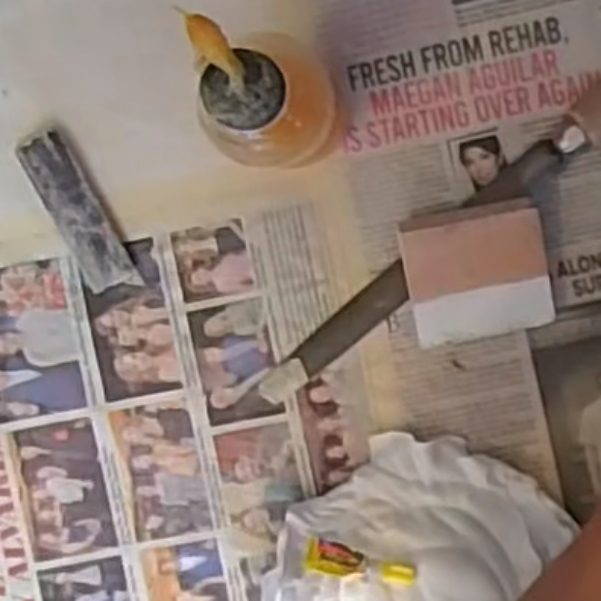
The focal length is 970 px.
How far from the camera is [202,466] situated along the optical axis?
0.541m

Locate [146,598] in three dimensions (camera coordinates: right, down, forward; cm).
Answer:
(-8.4, 16.3, 55.2)

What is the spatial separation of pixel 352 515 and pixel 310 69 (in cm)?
24.2

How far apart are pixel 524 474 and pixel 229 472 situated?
158 mm

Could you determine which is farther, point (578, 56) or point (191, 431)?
point (191, 431)

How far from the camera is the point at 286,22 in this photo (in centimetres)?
50.5

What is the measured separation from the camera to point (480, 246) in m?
0.483

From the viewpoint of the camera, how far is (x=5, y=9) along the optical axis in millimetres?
538

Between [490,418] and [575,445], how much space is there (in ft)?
0.151

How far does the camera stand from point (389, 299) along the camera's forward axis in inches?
20.25

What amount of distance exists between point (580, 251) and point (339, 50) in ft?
0.545

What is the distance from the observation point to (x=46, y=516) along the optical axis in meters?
0.557

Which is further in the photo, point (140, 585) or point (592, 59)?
point (140, 585)

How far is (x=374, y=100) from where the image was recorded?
1.671 feet

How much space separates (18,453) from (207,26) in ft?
0.985

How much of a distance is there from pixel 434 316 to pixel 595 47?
16.4 centimetres

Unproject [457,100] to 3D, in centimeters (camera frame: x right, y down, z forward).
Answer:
(8.3, -10.6, 50.2)

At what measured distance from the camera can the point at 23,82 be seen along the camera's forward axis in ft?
1.769

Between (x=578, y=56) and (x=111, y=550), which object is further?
(x=111, y=550)

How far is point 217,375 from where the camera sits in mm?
534

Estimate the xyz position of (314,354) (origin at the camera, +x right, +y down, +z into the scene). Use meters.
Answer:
(0.008, 0.029, 0.525)
